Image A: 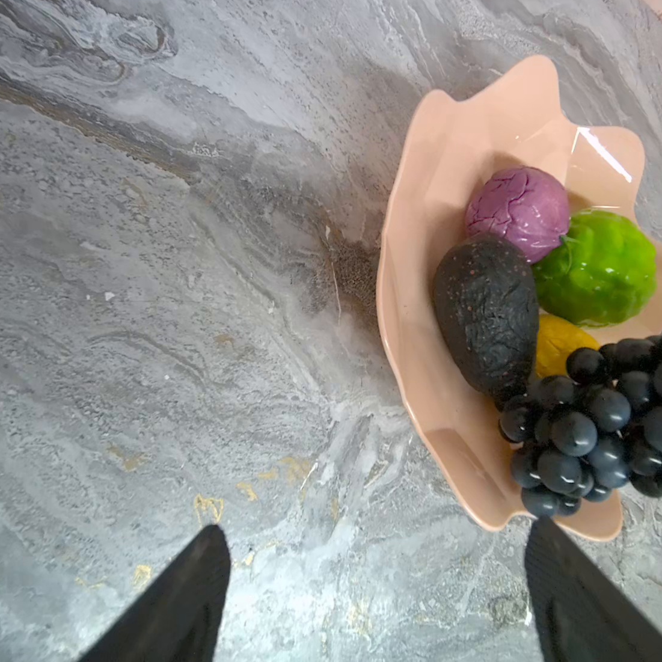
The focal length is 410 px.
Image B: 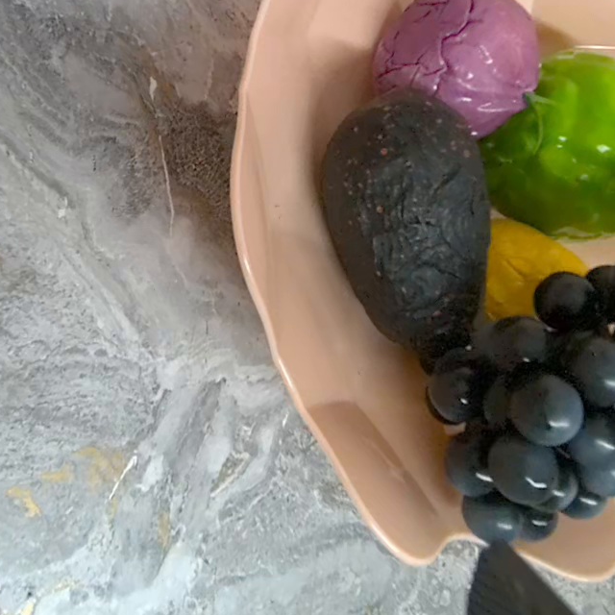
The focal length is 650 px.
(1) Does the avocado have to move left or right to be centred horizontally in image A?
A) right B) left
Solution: B
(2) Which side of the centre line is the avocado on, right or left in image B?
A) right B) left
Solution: A
